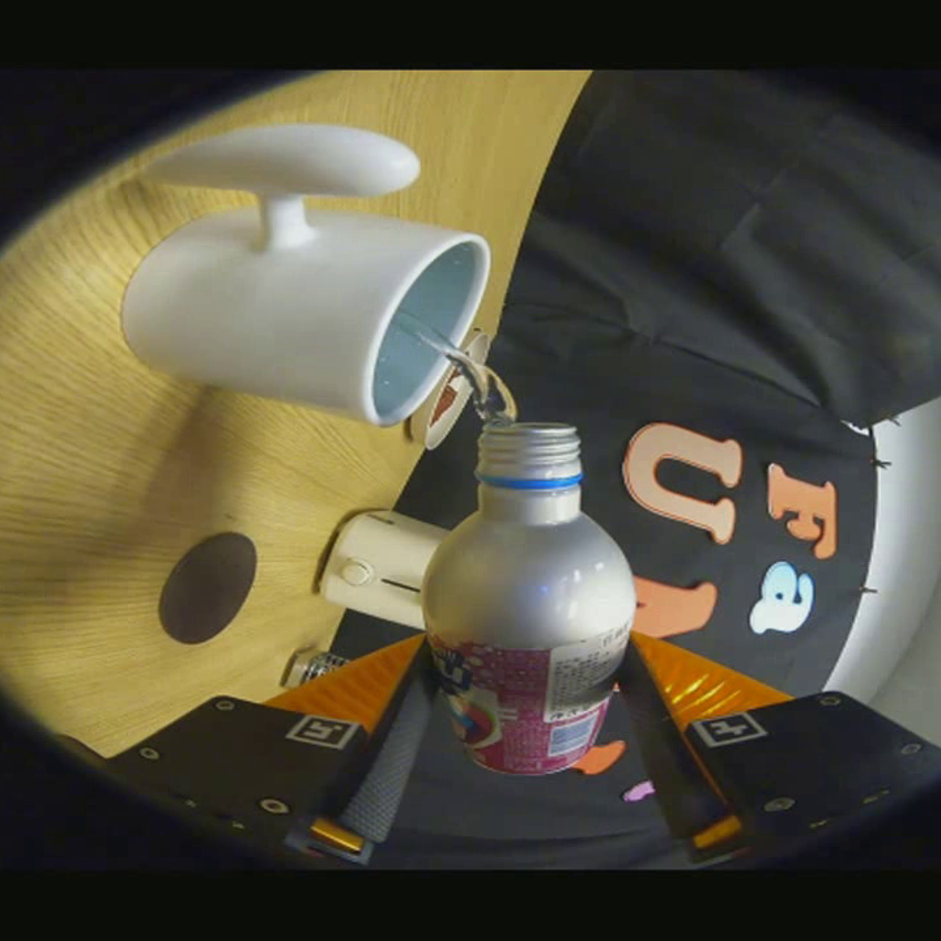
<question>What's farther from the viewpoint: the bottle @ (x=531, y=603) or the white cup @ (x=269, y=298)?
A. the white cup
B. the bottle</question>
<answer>B.</answer>
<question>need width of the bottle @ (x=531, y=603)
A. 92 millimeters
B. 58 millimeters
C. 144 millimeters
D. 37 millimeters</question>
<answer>B.</answer>
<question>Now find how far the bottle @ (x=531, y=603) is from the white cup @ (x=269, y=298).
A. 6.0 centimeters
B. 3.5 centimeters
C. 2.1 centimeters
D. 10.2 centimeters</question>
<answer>D.</answer>
